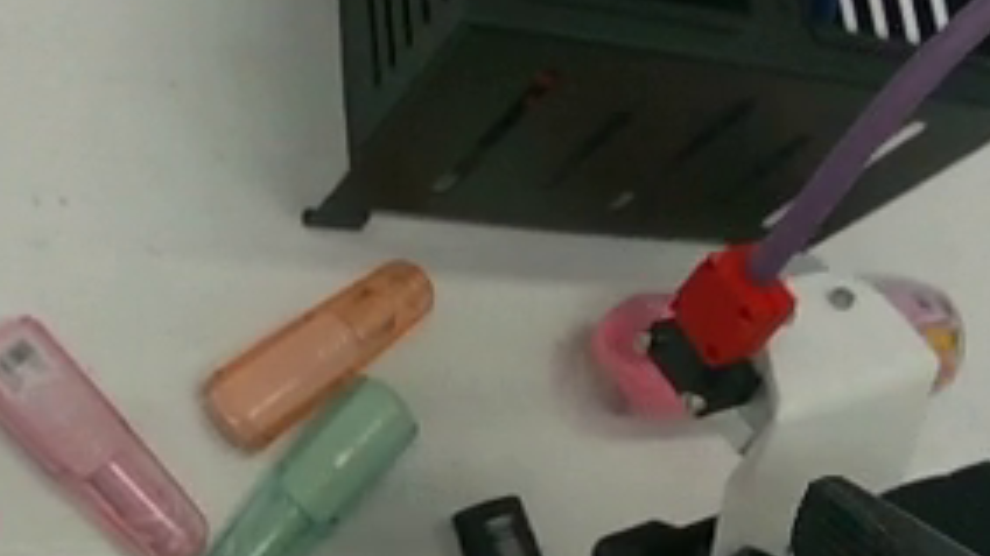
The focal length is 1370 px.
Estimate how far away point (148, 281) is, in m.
0.41
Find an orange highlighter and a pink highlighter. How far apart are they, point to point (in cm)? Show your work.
Orange highlighter: at (278, 379), depth ≈ 40.5 cm
Pink highlighter: at (22, 379), depth ≈ 37.7 cm
Gap across the image ≈ 6.7 cm
Depth gap = 40.5 - 37.7 = 2.8 cm
Total distance = √(gap across the image² + depth gap²) = √(6.7² + 2.8²) = 7.3 cm
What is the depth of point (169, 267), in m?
0.42
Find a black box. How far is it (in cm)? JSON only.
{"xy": [582, 40], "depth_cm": 34.1}
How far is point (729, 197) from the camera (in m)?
0.44
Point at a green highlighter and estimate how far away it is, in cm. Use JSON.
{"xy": [341, 456], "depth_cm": 40.6}
